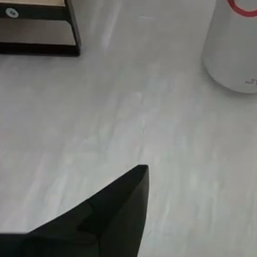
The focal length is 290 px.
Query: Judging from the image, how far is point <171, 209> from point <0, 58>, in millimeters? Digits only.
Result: 166
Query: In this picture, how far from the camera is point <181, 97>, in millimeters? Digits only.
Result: 212
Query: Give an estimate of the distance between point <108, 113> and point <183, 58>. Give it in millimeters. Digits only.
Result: 77
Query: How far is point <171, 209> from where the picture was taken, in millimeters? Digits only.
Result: 174
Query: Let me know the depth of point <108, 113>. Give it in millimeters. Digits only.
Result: 207
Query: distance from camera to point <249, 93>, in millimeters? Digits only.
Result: 213
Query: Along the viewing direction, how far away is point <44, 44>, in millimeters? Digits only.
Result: 225
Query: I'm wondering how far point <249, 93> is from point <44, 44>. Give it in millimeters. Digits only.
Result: 160
